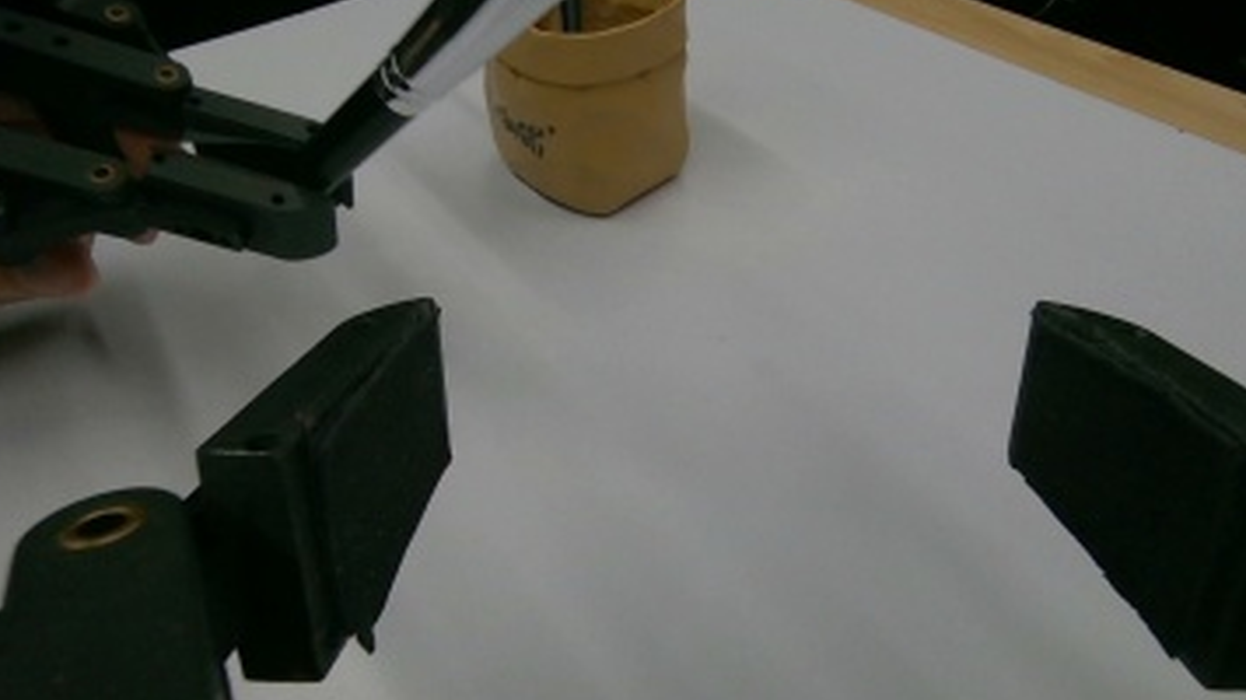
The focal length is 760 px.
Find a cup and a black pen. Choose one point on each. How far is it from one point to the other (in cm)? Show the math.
Cup: at (586, 78), depth ≈ 26.0 cm
Black pen: at (467, 36), depth ≈ 12.9 cm
Offset in the image plane ≈ 3.4 cm
Depth offset = 26.0 − 12.9 = 13.1 cm
Total distance = √(offset in the image plane² + depth offset²) = √(3.4² + 13.1²) = 13.5 cm
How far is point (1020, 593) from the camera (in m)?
0.190
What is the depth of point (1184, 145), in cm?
33.0
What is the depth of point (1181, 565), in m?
0.072
